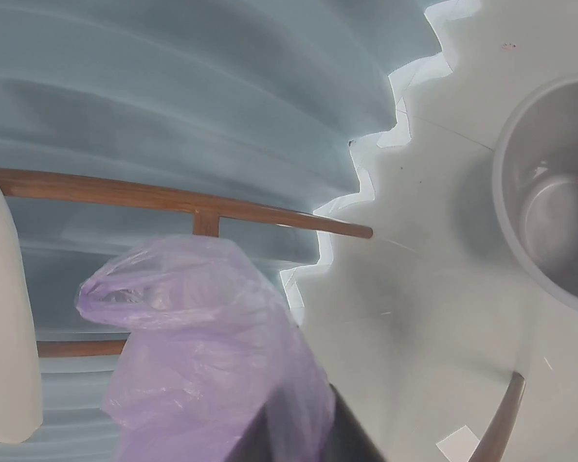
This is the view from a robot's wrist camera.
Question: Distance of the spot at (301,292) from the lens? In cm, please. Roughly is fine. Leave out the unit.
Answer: 73

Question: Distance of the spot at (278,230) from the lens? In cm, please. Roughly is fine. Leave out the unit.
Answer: 60

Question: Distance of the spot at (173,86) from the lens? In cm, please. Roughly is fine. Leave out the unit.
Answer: 32

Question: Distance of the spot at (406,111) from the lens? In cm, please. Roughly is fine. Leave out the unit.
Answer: 55

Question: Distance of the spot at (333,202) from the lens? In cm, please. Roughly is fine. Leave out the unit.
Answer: 68

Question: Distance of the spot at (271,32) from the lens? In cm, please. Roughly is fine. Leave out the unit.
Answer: 31

